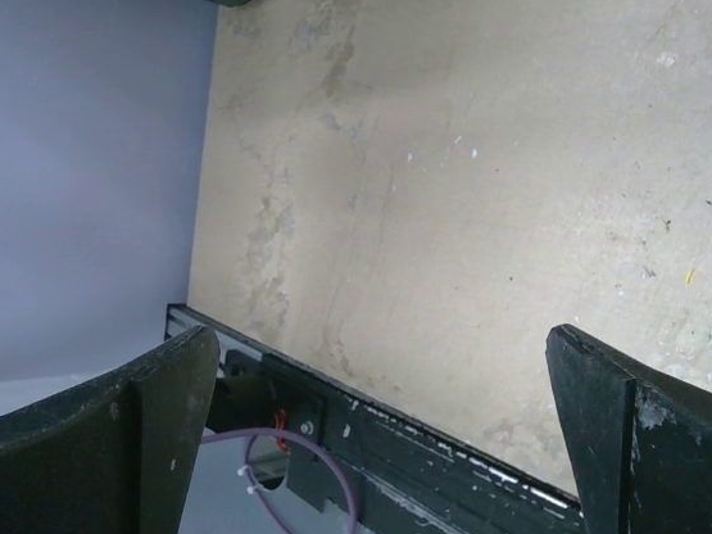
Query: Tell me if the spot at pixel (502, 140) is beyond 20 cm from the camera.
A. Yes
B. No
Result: A. Yes
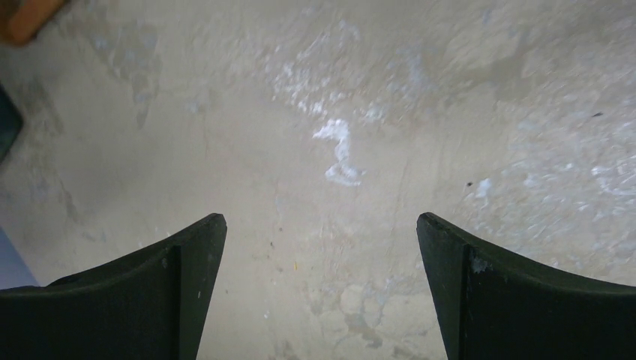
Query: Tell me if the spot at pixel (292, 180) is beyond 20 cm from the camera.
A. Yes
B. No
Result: A. Yes
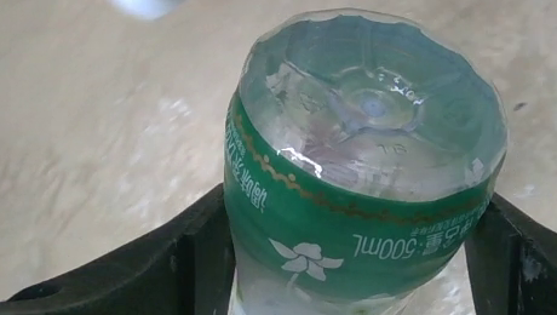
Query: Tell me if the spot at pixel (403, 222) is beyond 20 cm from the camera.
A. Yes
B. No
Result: B. No
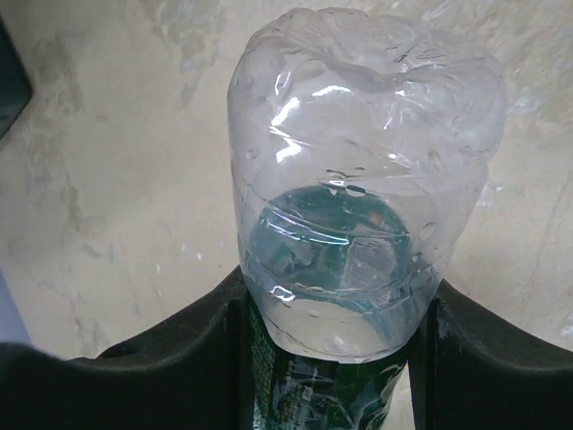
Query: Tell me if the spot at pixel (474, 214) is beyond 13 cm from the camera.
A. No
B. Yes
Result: B. Yes
